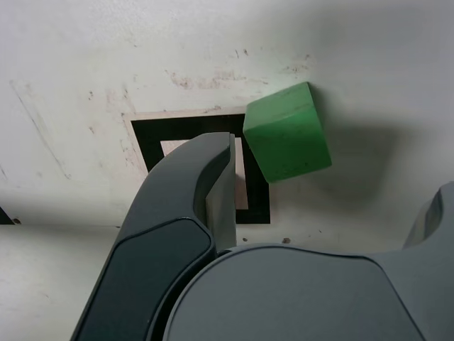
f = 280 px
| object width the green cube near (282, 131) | 4.0 centimetres |
